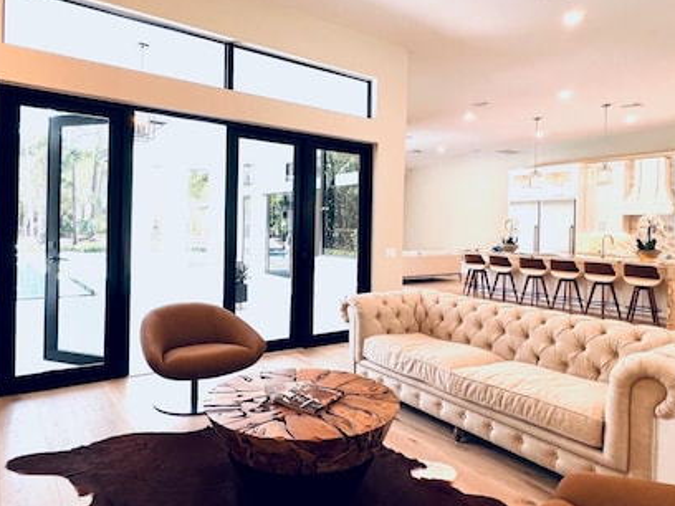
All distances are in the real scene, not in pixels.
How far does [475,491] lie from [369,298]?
178 cm

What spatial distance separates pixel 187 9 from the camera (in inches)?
163

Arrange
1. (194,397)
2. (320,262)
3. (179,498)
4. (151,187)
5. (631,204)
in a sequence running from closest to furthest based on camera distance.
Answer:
1. (179,498)
2. (194,397)
3. (151,187)
4. (320,262)
5. (631,204)

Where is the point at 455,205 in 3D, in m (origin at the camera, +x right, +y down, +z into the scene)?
(3.53, -1.44, 14.04)

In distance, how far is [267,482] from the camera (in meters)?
2.33

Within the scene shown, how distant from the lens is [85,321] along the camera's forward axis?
13.1 ft

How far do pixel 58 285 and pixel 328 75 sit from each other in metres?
3.57

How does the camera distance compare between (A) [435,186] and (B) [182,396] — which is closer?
(B) [182,396]

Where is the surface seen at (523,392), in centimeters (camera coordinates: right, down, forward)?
(103, 77, 266)

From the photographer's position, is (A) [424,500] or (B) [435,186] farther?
(B) [435,186]

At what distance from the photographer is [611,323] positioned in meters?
3.04

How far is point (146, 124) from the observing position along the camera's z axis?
13.7 ft

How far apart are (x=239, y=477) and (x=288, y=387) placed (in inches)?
20.6

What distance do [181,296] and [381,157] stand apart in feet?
9.34

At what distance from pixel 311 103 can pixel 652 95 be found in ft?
19.3

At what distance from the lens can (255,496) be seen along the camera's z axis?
7.86ft

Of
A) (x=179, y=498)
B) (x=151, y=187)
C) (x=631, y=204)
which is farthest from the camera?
(x=631, y=204)

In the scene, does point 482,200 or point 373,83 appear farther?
point 482,200

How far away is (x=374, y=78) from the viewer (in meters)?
5.59

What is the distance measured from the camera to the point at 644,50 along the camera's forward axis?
571cm

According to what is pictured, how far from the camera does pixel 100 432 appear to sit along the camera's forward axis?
3.08 metres

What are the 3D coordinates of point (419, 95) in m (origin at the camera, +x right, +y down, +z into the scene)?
(1.37, -2.68, 7.76)

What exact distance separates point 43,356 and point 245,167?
249 centimetres
